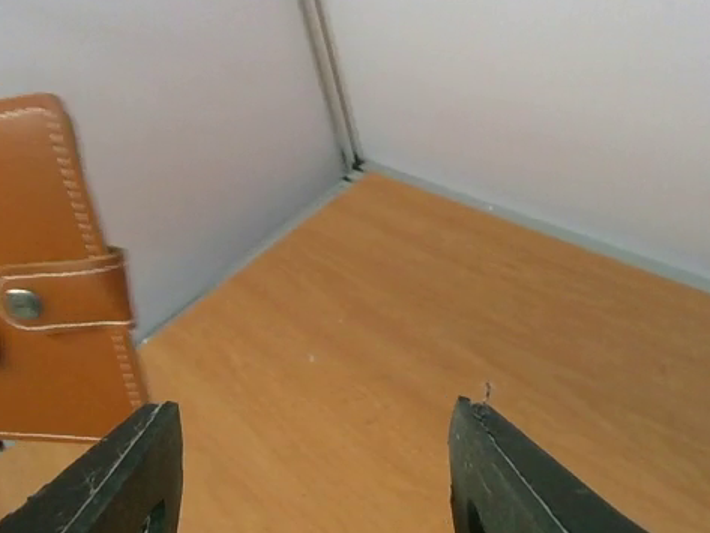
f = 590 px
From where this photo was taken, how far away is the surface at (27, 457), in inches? About 25.6 in
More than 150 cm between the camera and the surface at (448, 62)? No
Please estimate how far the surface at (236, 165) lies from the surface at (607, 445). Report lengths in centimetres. About 57.9 cm
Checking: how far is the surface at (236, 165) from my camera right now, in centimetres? About 84.2 cm
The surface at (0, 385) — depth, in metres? About 0.174 m
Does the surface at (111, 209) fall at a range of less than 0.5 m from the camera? No
